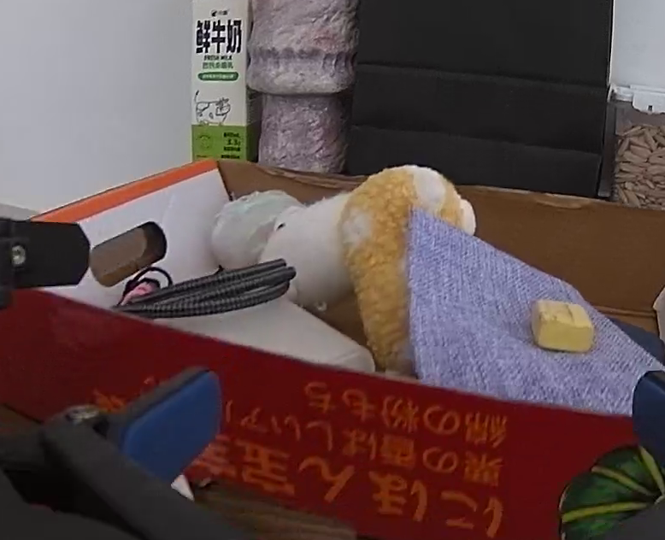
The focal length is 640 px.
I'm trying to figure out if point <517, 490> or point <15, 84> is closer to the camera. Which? point <517, 490>
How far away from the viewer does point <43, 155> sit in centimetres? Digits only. 103.7
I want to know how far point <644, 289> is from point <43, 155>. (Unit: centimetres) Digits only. 100.6
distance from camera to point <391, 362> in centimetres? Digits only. 28.1
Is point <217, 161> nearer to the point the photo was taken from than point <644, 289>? no
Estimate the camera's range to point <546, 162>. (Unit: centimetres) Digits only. 56.6
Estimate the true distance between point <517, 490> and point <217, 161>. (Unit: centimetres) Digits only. 33.0
